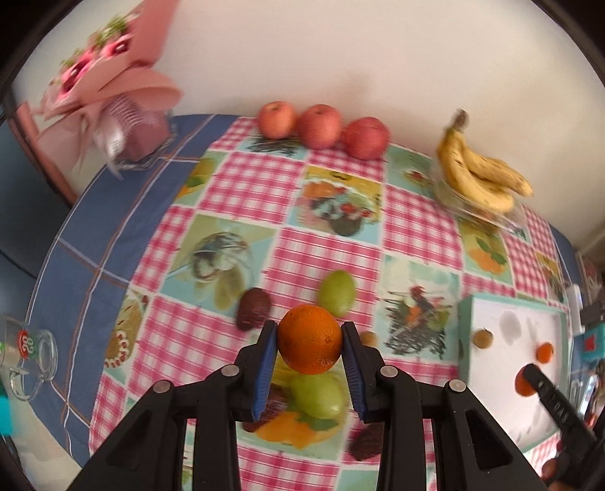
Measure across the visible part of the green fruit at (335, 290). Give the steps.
Physical size ≈ 3.6 cm
Endpoints: (322, 281), (353, 303)
Apparent size = √((353 − 322)² + (303 − 281)²) = 38 px
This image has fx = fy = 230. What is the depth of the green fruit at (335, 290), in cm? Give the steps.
Distance = focal length × physical size / apparent size = 230 × 3.6 / 38 = 21.8 cm
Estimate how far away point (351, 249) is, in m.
0.267
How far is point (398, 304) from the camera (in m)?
0.245
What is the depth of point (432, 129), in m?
0.328
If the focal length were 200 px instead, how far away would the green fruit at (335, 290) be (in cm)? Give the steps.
Distance = focal length × physical size / apparent size = 200 × 3.6 / 38 = 18.9 cm
